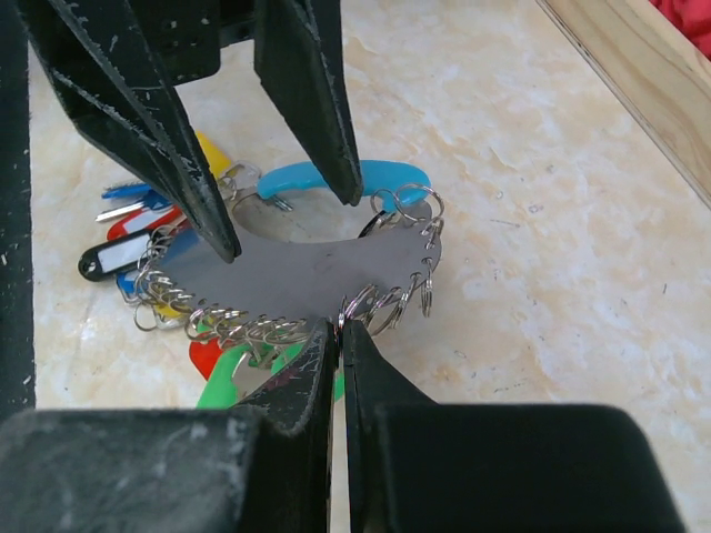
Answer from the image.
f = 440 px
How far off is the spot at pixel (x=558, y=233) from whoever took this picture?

0.280 metres.

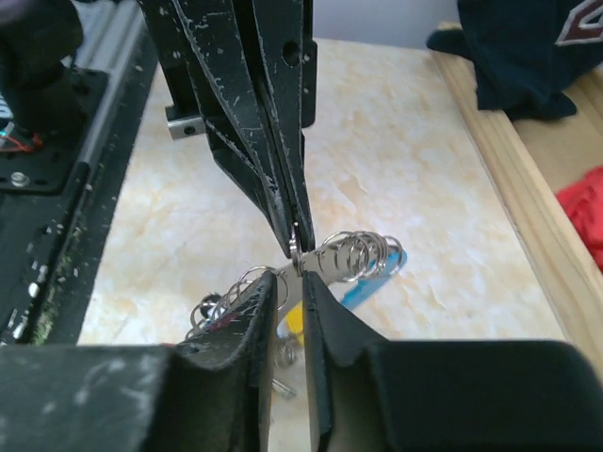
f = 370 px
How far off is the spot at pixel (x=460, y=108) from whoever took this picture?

0.529 metres.

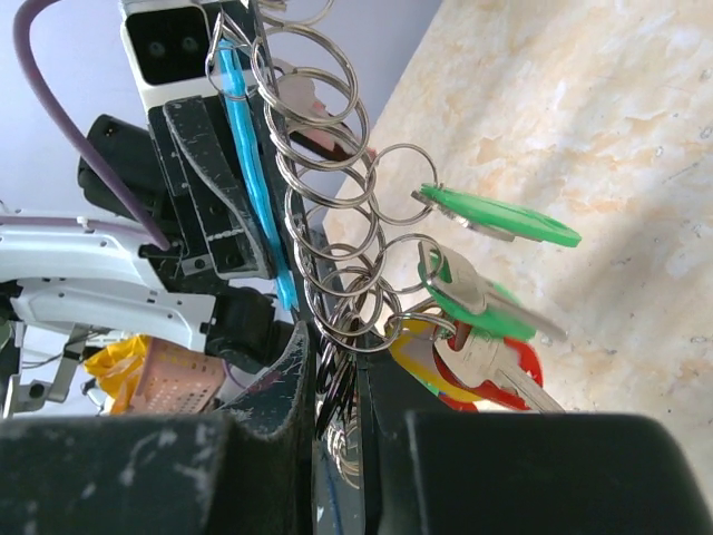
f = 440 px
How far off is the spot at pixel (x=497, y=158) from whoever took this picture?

0.389 metres.

